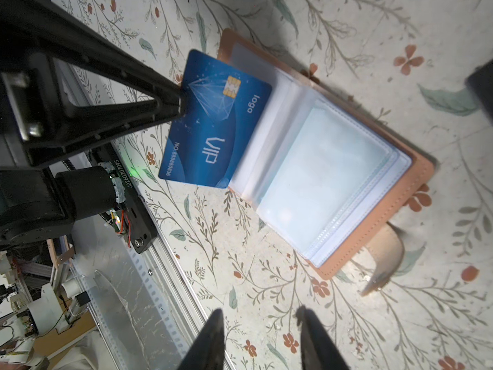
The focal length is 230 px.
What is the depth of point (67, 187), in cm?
28.7
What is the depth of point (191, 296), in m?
0.310
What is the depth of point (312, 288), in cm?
19.1
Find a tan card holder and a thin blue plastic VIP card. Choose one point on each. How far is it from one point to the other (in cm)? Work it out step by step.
Tan card holder: pixel (240, 53), depth ≈ 17.4 cm
Thin blue plastic VIP card: pixel (210, 134), depth ≈ 14.6 cm
Difference across the image ≈ 6.6 cm
Depth difference = 17.4 − 14.6 = 2.8 cm
Distance = √(difference across the image² + depth difference²) = √(6.6² + 2.8²) = 7.2 cm
